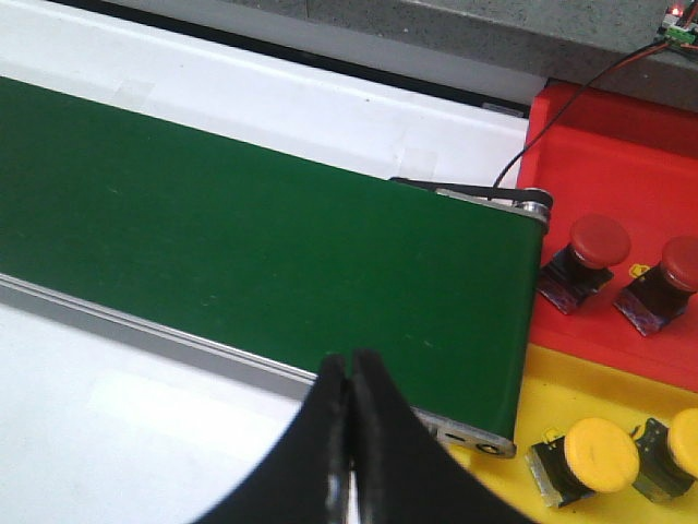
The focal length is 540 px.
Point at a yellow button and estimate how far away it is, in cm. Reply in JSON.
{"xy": [602, 457], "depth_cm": 27.9}
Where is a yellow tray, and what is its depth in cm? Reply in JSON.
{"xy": [565, 388], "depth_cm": 37.2}
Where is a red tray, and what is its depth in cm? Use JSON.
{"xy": [618, 158], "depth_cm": 47.8}
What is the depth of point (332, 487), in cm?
6.7
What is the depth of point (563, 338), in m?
0.359
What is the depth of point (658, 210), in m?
0.451
